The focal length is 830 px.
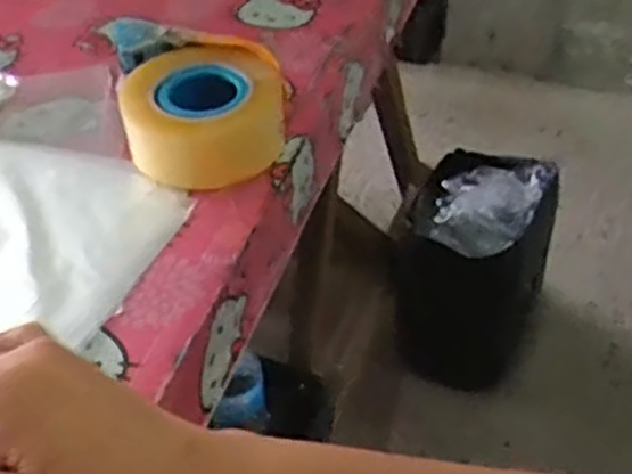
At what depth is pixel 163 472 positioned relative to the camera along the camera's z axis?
0.895 ft

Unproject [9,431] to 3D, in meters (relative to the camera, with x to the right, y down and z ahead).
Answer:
(-0.095, 0.060, 0.259)

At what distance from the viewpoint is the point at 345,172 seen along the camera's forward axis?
188.9 centimetres

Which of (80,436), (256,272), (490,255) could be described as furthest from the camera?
(490,255)

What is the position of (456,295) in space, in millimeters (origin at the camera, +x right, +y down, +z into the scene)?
(234, 98, 1370)

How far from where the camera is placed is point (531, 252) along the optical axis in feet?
4.546

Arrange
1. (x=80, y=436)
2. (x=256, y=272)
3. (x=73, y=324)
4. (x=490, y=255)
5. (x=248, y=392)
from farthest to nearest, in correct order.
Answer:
1. (x=490, y=255)
2. (x=248, y=392)
3. (x=256, y=272)
4. (x=73, y=324)
5. (x=80, y=436)

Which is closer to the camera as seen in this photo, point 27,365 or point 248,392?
point 27,365

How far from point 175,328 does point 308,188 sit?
0.722 ft

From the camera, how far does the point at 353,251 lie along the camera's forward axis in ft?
4.429

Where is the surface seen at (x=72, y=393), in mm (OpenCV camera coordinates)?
(-78, 50, 268)

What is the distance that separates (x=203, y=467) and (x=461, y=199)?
3.614 ft

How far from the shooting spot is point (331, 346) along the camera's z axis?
1270 millimetres

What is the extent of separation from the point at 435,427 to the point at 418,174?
1.605 ft

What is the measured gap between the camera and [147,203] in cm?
63.1

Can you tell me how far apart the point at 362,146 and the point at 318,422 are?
0.805m

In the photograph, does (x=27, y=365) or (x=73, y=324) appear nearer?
(x=27, y=365)

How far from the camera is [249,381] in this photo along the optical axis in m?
1.094

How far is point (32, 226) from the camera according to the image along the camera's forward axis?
607mm

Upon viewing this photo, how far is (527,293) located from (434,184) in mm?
252

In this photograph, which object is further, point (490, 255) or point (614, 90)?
point (614, 90)

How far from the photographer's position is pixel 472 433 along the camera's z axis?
4.571 ft

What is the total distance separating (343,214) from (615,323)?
1.855ft
